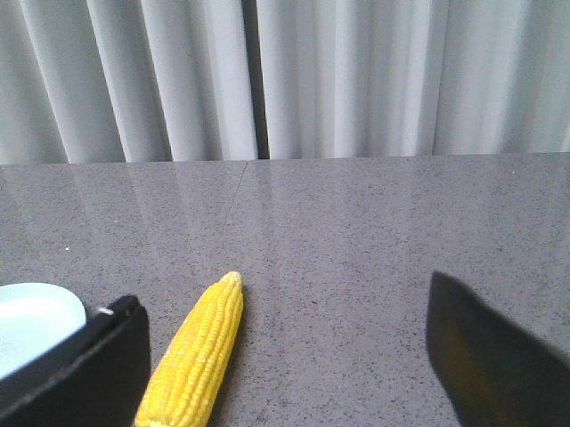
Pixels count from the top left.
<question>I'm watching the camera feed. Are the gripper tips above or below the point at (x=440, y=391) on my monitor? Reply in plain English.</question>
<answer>In the photo, the gripper tips are above the point at (x=440, y=391).</answer>
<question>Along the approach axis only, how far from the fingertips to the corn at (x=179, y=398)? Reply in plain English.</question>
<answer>Only counting the approach direction, the corn is forward of the fingertip plane by 14.4 centimetres.</answer>
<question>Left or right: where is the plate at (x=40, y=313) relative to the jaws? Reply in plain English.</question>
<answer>To grasp the plate, the jaws have to slide left.</answer>
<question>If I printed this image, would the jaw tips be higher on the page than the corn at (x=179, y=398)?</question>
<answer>Yes.</answer>
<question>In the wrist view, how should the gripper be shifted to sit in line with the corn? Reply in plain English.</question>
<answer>To line the gripper up with the corn, it should move 7.6 centimetres left and 16.6 centimetres down.</answer>
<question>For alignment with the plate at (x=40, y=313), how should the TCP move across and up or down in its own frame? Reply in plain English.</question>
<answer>The sideways and vertical offset from the gripper's axis to the plate at (x=40, y=313) is 25.4 centimetres left and 19.5 centimetres down.</answer>
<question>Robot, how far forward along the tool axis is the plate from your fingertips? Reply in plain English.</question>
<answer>In the pointing direction, the distance still to close between the jaws and the plate is 28.6 centimetres.</answer>
